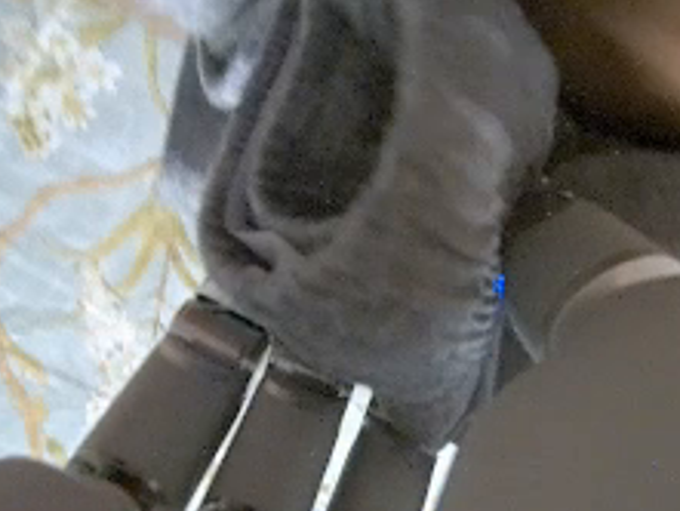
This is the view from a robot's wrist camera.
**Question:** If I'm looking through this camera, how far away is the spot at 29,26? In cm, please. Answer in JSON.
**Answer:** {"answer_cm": 51}

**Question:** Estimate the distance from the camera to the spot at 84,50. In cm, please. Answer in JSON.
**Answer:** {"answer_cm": 52}

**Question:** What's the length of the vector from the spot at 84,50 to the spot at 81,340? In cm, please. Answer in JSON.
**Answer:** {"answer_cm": 19}

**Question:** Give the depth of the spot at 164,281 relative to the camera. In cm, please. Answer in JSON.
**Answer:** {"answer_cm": 54}

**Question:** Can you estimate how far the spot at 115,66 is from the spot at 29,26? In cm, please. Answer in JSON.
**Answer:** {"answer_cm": 6}

